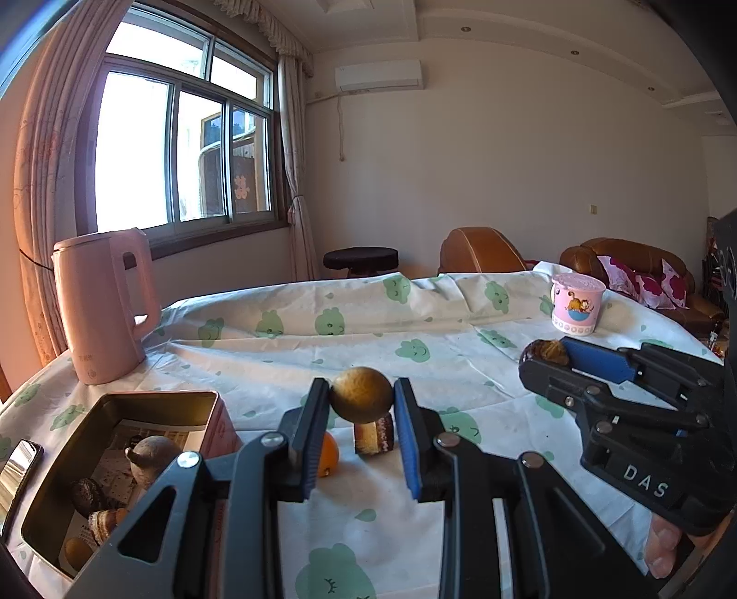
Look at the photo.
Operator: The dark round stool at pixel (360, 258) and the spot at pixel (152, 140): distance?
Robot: approx. 1.61 m
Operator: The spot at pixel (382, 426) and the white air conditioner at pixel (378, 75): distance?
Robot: approx. 2.74 m
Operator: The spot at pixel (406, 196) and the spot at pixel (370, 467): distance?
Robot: approx. 2.46 m
